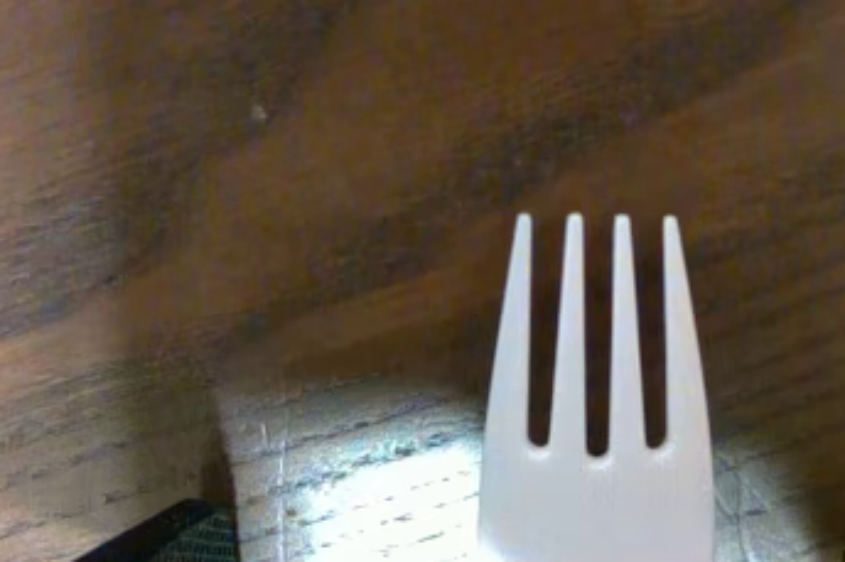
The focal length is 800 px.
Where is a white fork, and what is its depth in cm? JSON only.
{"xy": [598, 521], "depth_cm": 8.5}
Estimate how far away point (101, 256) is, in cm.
8.8
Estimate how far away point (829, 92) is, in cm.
8.2
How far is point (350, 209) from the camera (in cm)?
8.6
